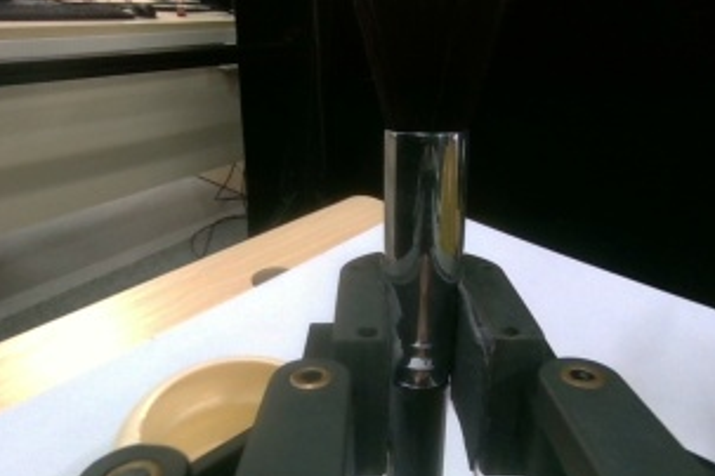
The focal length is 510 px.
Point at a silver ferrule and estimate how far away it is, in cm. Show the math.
Location: (425, 154)
Endpoints: (425, 133), (425, 385)
Size in the image = 385 − 133 = 252 px
True size ≈ 4.3 cm
Distance from the camera = focal length × true size ÷ size in the image = 510 × 4.3 ÷ 252 = 8.7 cm
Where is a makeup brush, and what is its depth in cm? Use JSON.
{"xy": [428, 22], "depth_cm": 7.1}
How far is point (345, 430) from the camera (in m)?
0.061
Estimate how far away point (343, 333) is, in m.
0.077
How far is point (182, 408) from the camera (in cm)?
23.7
